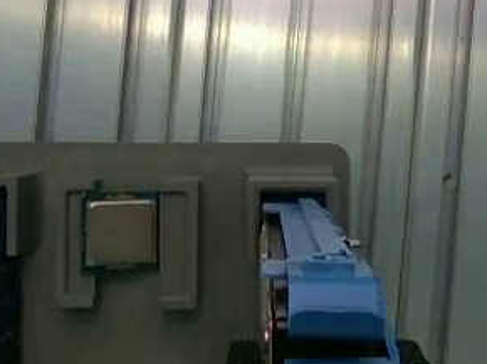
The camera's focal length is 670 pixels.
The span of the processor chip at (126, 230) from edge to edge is 1.2 inches.
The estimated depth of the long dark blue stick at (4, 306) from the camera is 11.7 inches.
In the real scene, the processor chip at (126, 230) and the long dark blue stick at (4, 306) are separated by 2.5 inches, point to point.
